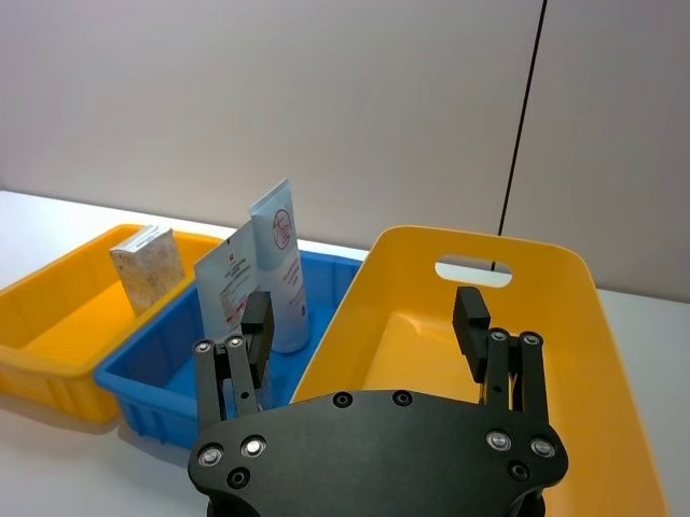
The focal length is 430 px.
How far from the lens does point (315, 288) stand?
0.492 meters

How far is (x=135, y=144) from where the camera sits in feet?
2.155

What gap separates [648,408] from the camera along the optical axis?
392 mm

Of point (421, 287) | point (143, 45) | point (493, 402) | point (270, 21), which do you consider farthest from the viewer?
point (143, 45)

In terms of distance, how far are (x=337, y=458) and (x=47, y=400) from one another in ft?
1.321

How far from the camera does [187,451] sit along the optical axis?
1.178 ft

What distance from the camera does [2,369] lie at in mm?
351

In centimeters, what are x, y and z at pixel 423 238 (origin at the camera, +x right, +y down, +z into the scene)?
(7.4, -1.8, 41.4)

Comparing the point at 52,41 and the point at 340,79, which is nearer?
the point at 340,79

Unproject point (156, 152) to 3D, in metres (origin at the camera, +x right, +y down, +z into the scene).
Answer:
(-0.294, -0.162, 0.651)

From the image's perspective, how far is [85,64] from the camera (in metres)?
0.606

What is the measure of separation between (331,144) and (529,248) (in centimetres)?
28.3

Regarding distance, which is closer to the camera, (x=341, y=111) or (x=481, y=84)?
(x=481, y=84)

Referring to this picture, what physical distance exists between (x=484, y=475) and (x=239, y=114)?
1.831ft

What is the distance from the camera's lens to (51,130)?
2.296ft

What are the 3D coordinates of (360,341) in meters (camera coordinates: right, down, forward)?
(0.012, 0.078, 0.388)

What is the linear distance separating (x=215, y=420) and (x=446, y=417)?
0.224 ft

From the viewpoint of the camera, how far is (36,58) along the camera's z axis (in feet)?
2.068

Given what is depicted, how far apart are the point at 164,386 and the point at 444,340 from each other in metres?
0.284

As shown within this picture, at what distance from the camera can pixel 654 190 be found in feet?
1.490

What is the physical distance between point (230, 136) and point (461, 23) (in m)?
0.333

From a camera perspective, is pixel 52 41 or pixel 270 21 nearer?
pixel 270 21

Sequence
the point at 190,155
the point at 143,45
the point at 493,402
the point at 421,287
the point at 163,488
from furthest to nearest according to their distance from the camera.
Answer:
the point at 190,155 > the point at 143,45 > the point at 421,287 > the point at 163,488 > the point at 493,402
